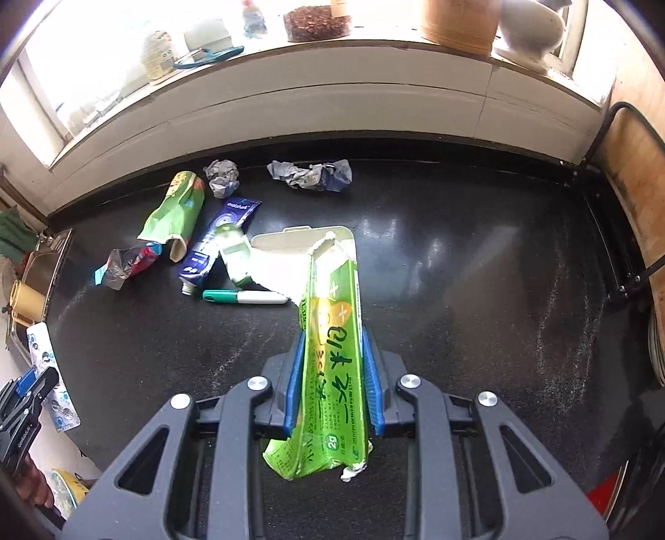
depth of point (x=441, y=231)
Answer in a sentence. Answer: Point (x=441, y=231) is at a depth of 27.5 cm.
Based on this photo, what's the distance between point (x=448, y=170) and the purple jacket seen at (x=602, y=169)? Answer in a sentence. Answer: I'd need a view that shows the purple jacket, and this one doesn't.
Find the green-capped white marker. Give the pixel, then the depth in cm. Answer: (x=245, y=296), 25.0 cm
